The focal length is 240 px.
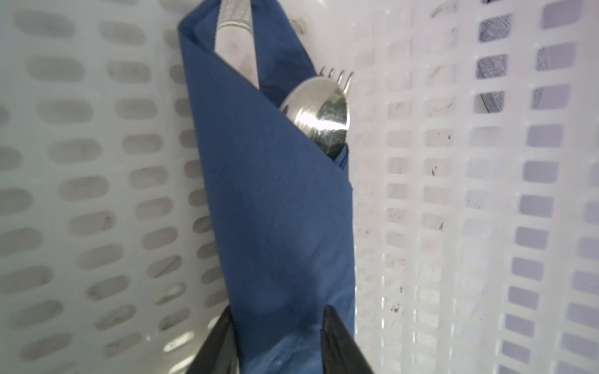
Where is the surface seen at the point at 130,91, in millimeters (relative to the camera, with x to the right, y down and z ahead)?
(-48, -25, 66)

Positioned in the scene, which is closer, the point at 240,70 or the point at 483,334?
the point at 240,70

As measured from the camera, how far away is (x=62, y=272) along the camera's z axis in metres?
0.06

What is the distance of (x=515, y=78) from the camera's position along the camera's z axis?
8.0 cm

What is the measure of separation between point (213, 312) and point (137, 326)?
0.085 ft

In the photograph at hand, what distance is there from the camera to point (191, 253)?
85mm

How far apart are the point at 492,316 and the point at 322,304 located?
0.232ft

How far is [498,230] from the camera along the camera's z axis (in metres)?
0.10

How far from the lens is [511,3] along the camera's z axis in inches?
2.96

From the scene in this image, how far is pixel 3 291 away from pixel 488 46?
5.90 inches

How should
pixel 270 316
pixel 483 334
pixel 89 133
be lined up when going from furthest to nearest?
1. pixel 483 334
2. pixel 270 316
3. pixel 89 133

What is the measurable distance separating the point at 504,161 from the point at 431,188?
0.02 meters

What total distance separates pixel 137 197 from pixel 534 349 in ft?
0.48

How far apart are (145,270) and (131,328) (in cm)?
1.8

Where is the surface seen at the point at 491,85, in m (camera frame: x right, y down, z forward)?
(0.062, -0.031, 0.084)

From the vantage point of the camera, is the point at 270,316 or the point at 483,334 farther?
the point at 483,334

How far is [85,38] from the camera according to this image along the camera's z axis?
0.06 m

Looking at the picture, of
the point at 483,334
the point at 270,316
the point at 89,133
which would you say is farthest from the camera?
the point at 483,334

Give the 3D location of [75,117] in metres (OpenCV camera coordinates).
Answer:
(-0.058, -0.017, 0.058)

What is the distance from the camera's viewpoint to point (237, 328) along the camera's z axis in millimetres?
80

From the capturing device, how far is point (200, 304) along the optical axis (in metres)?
0.09

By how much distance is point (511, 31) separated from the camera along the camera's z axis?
0.254 feet

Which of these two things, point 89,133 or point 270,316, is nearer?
point 89,133
